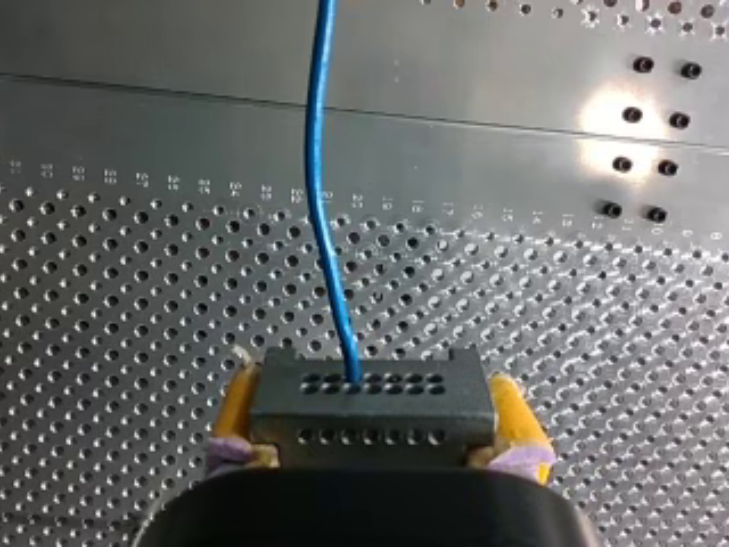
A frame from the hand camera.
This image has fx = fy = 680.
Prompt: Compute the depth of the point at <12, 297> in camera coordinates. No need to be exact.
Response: About 0.47 m.

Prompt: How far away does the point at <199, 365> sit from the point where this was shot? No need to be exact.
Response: Estimated at 0.49 m.

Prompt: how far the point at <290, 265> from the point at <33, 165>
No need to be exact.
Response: ~0.17 m

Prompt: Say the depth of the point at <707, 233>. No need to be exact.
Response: The camera is 0.46 m from the point at <707, 233>.

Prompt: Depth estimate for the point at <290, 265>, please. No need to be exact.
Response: Looks like 0.46 m.

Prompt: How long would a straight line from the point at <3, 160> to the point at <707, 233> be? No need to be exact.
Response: Roughly 0.46 m.

